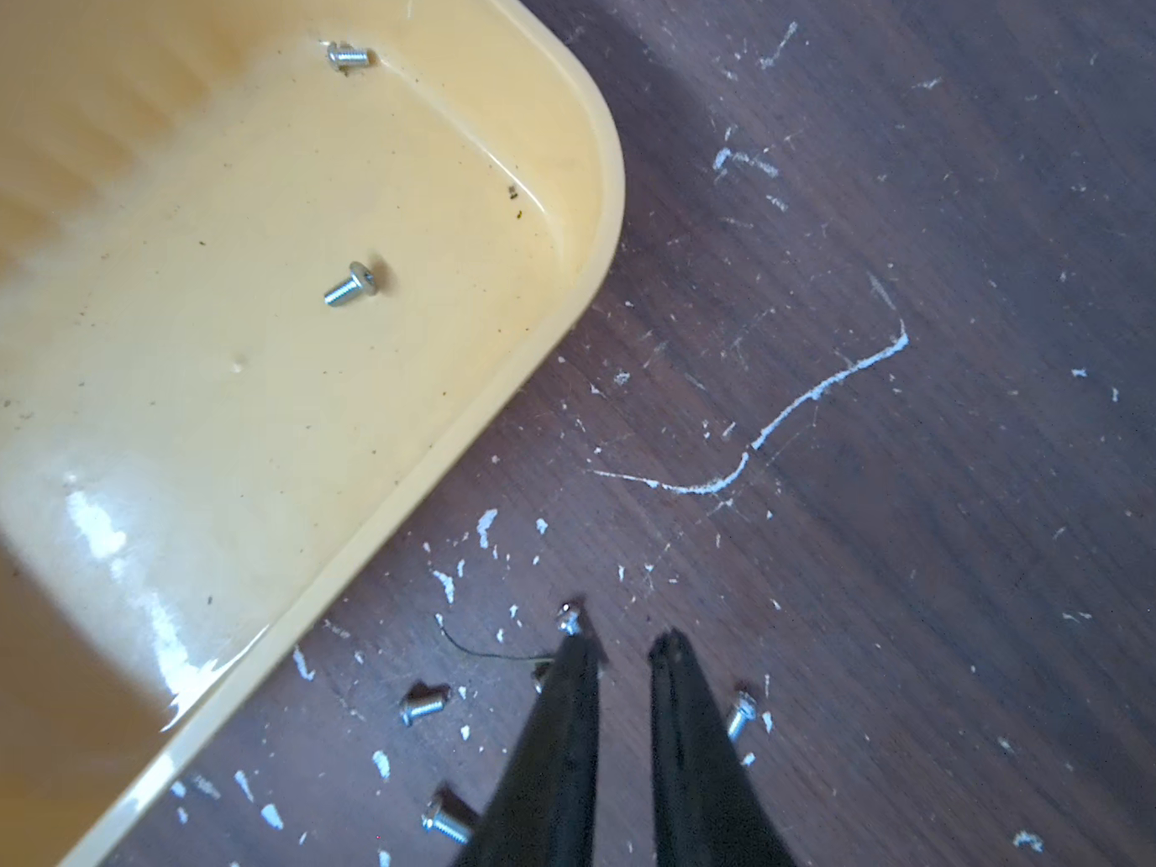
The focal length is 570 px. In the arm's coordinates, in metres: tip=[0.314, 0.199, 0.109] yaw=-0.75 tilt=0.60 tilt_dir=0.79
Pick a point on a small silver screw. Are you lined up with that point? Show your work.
Small silver screw: at (439, 819)
Spot straight below the gripper: (612, 553)
Offset right in the picture ≈ -0.057 m
Offset up in the picture ≈ -0.079 m
Picture right, in the arm's axes = (cos(yaw), sin(yaw)) = (cos(-0.75), sin(-0.75)) = (0.732, -0.682)
Picture up, in the arm's axes = (-sin(yaw), cos(yaw)) = (0.682, 0.732)
Move = offset right × picture right + offset up × picture up = -0.057 × (0.732, -0.682) + (-0.079) × (0.682, 0.732) = (-0.096, -0.019) m
New position = tip + move = (0.314, 0.199) + (-0.096, -0.019) = (0.218, 0.180) m
Length of the move = √((-0.096)² + (-0.019)²) = 0.098 m
Lined up (within 0.02 m)? 0.098 ≥ 0.02, so no
